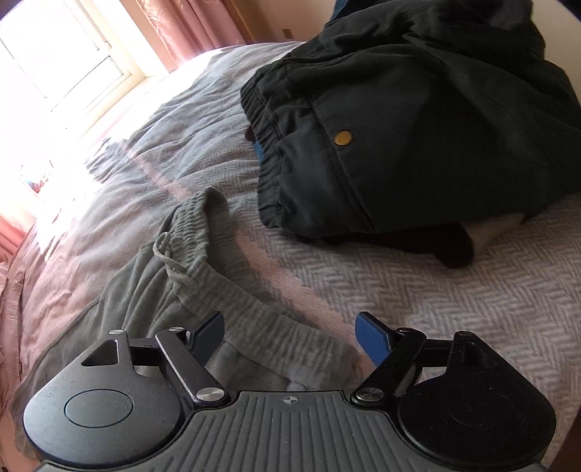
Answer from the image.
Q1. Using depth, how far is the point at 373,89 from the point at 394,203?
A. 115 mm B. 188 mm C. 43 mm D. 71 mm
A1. A

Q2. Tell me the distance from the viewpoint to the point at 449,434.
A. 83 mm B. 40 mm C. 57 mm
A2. B

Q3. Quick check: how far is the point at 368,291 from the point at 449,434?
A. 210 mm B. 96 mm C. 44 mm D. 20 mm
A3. A

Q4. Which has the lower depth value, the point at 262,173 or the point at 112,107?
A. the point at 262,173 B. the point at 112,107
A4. A

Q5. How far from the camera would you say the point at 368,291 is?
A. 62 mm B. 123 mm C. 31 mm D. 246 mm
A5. D

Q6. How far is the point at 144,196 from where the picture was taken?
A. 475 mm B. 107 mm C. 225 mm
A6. A

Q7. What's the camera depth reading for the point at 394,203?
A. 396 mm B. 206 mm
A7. B

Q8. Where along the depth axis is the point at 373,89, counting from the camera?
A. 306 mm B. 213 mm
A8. B

